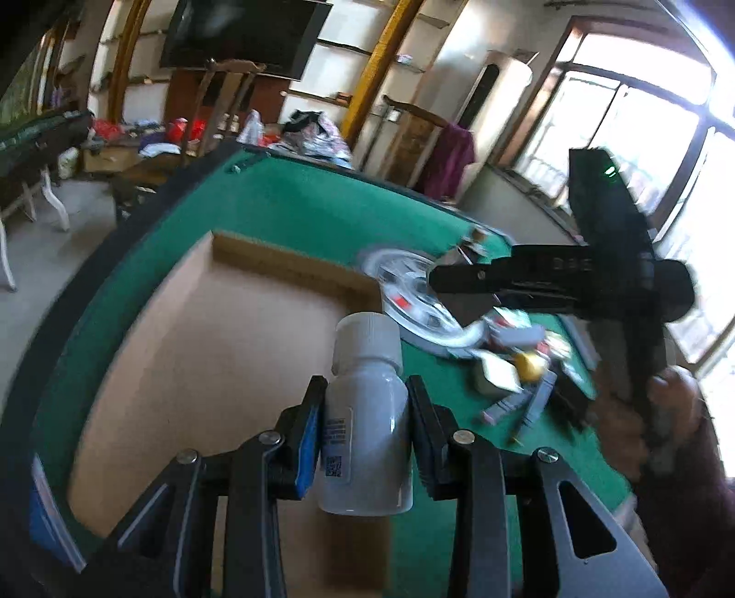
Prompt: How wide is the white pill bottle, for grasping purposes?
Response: Around 3.0 centimeters.

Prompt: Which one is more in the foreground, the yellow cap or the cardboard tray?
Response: The cardboard tray.

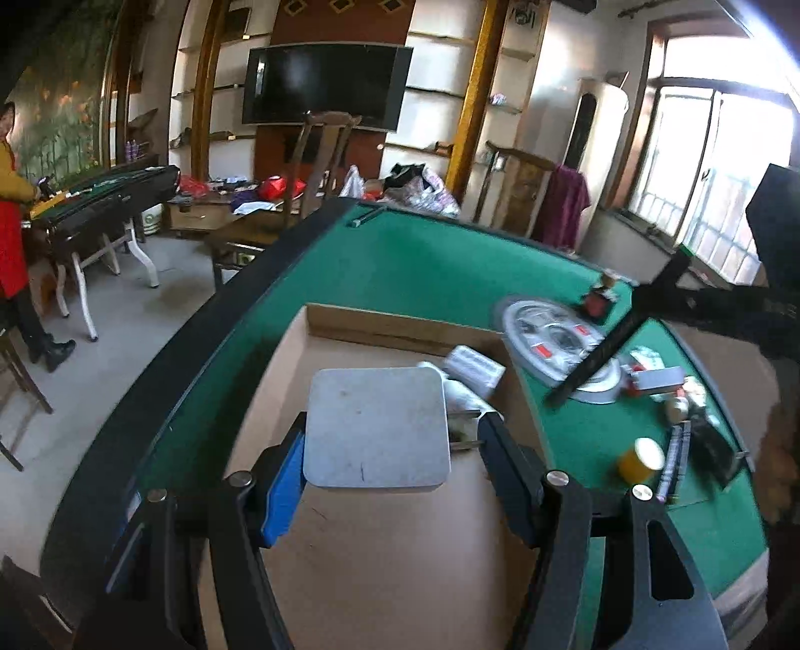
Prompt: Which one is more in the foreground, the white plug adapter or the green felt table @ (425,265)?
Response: The white plug adapter.

